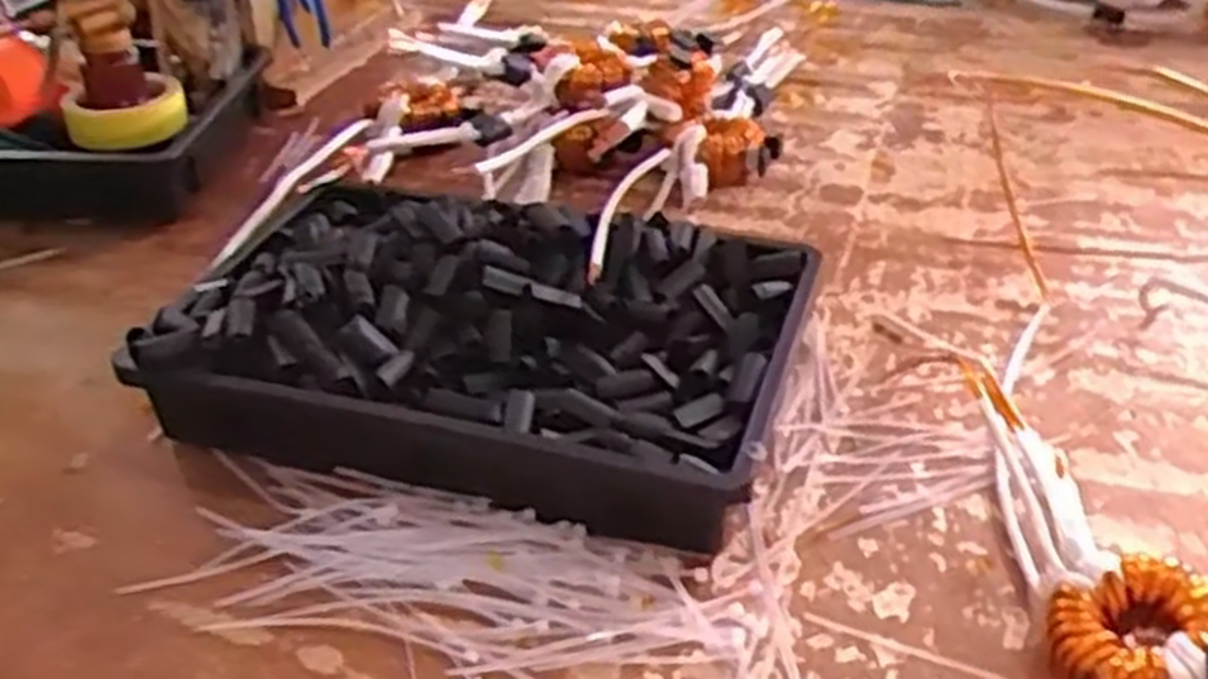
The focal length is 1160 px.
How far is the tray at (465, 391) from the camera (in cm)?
69.7
